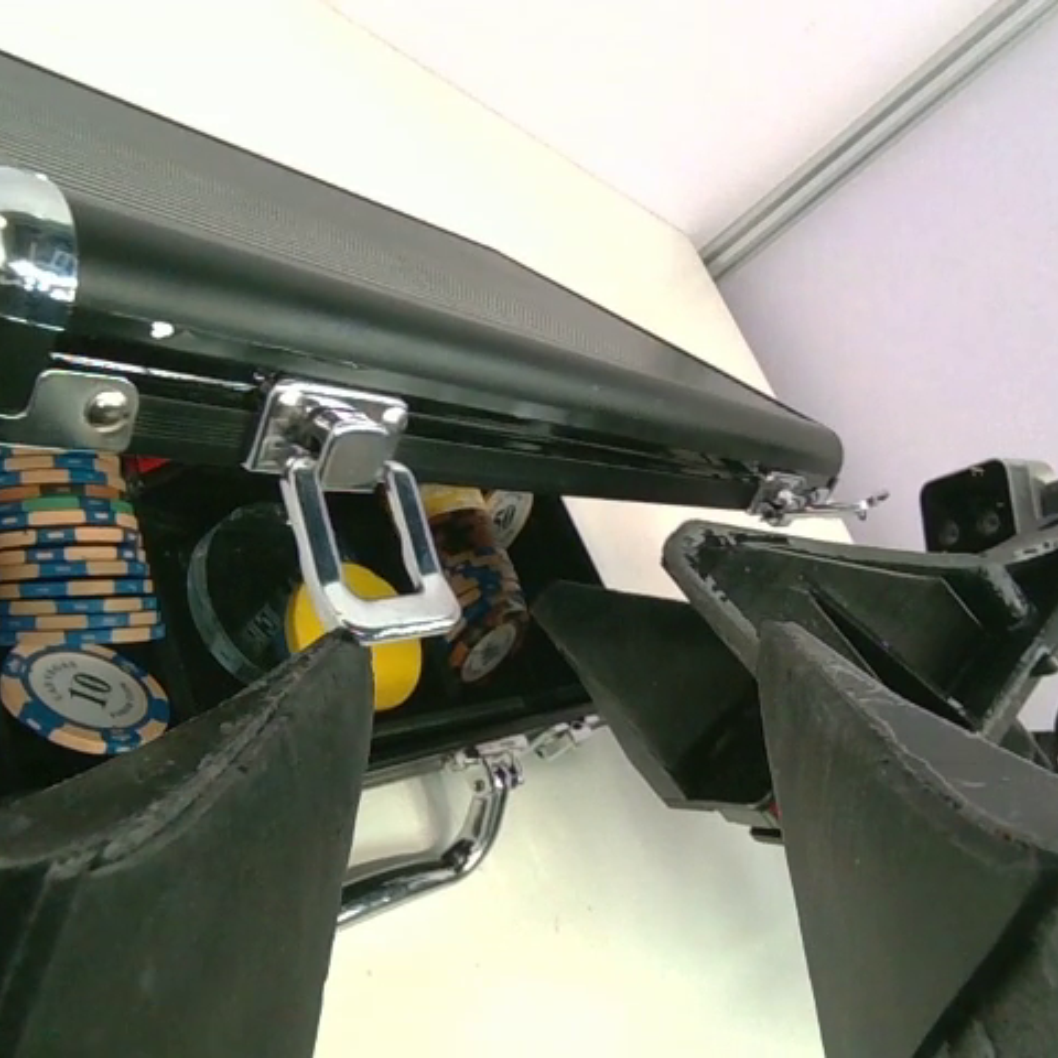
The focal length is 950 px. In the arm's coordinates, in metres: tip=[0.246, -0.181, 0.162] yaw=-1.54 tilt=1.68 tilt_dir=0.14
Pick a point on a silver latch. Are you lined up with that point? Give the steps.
Silver latch: at (327, 435)
Spot straight below the gripper: (102, 954)
Offset right in the image ≈ -0.044 m (measured in the arm's xy plane; from this camera angle, the point appears right of the landing spot)
Offset up in the image ≈ 0.020 m
Image right, in the arm's axes = (cos(yaw), sin(yaw)) = (cos(-1.54), sin(-1.54)) = (0.031, -1.000)
Image up, in the arm's axes = (-sin(yaw), cos(yaw)) = (1.000, 0.031)
Move = offset right × image right + offset up × image up = -0.044 × (0.031, -1.000) + 0.020 × (1.000, 0.031) = (0.019, 0.045) m
Goal = tip + move = (0.246, -0.181) + (0.019, 0.045) = (0.265, -0.136) m
Distance to move = √(0.019² + 0.045²) = 0.049 m
Lined up (within 0.02 m)? 0.049 ≥ 0.02, so no
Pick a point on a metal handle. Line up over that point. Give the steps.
Metal handle: at (393, 882)
Spot straight below the gripper: (102, 954)
Offset right in the image ≈ 0.073 m
Offset up in the image ≈ 0.043 m
Image right, in the arm's axes = (cos(yaw), sin(yaw)) = (cos(-1.54), sin(-1.54)) = (0.031, -1.000)
Image up, in the arm's axes = (-sin(yaw), cos(yaw)) = (1.000, 0.031)
Move = offset right × image right + offset up × image up = 0.073 × (0.031, -1.000) + 0.043 × (1.000, 0.031) = (0.045, -0.072) m
Goal = tip + move = (0.246, -0.181) + (0.045, -0.072) = (0.291, -0.253) m
Distance to move = √(0.045² + (-0.072)²) = 0.085 m
Lined up before moving (within 0.02 m)? 0.085 ≥ 0.02, so no
